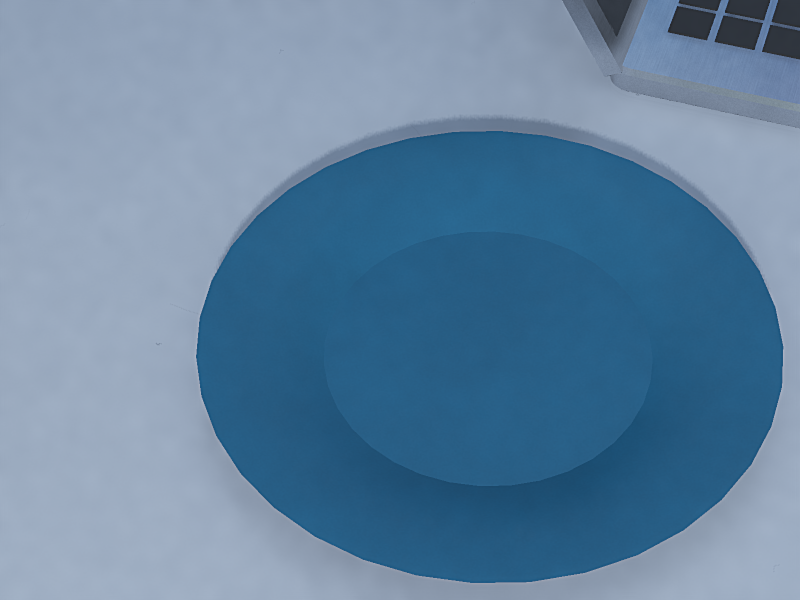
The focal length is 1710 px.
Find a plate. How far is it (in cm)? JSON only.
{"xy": [489, 357], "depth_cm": 58.7}
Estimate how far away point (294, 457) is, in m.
0.551
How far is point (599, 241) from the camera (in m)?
0.617
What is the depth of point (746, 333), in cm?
58.0
